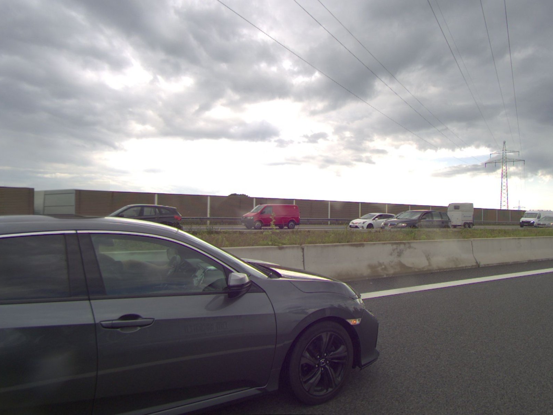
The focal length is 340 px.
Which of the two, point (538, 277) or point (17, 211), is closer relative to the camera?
point (538, 277)

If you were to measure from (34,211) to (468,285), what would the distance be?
31012mm

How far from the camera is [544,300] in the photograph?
5859 millimetres

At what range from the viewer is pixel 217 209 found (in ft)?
114

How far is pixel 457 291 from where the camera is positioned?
6.40 metres

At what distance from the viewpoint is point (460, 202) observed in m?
38.7

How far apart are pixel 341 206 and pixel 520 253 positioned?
31330mm

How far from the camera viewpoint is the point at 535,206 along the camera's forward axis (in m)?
48.6

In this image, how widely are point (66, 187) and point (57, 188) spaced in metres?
0.62

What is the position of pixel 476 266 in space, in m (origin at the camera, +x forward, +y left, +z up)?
(9.40, -5.62, -1.59)

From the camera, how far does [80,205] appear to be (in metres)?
29.1

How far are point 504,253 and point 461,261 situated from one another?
2.44 meters

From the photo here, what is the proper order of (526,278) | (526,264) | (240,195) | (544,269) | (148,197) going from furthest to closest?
(240,195)
(148,197)
(526,264)
(544,269)
(526,278)

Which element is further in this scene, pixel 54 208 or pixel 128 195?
pixel 128 195

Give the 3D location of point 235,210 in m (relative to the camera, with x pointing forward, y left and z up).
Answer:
(35.65, 4.25, -0.25)

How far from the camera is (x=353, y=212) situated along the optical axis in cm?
4340

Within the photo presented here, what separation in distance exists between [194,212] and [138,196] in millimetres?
16768

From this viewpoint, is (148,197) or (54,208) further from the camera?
(148,197)

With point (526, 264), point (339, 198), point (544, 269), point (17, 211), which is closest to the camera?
point (544, 269)

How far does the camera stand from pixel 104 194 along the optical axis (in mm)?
29894

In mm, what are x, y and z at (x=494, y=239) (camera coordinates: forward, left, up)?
(10724, -7017, -996)

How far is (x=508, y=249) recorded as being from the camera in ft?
36.3

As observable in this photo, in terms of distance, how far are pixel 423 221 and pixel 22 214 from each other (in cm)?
2734
